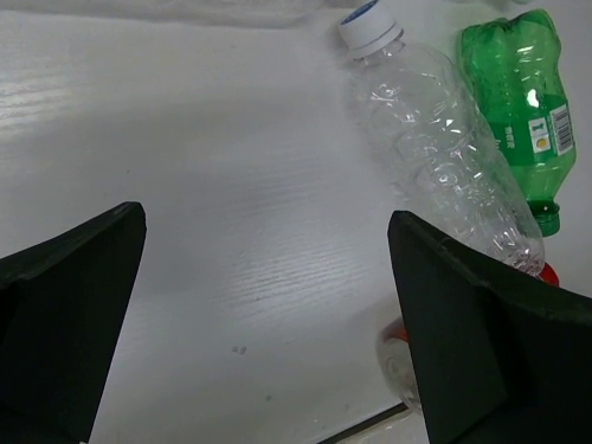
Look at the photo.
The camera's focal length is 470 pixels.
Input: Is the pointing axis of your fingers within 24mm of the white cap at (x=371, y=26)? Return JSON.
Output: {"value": false}
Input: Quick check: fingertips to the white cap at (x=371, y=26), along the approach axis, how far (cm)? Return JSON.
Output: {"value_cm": 13.6}
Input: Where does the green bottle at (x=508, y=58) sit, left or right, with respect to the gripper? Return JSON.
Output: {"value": "right"}
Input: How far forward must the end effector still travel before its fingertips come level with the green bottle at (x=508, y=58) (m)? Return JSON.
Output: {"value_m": 0.166}
